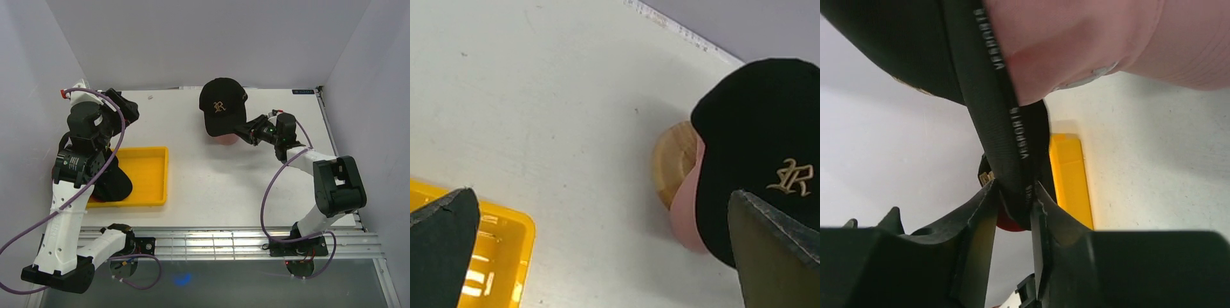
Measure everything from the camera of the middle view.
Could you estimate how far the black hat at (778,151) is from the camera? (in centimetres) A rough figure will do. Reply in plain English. Looking through the camera, the black hat at (778,151) is about 48cm away.
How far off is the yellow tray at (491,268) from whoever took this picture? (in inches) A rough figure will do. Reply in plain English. In camera coordinates, the yellow tray at (491,268) has a depth of 19in.
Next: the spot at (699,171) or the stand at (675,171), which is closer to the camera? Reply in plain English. Depth-wise, of the spot at (699,171) and the stand at (675,171), the nearer is the spot at (699,171).
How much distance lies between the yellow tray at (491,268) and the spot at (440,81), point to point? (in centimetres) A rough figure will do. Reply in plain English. The segment joining the yellow tray at (491,268) and the spot at (440,81) has a length of 22cm.
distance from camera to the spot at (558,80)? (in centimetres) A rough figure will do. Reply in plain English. The spot at (558,80) has a depth from the camera of 61cm.
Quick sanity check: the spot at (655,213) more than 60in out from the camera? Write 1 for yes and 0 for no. 0
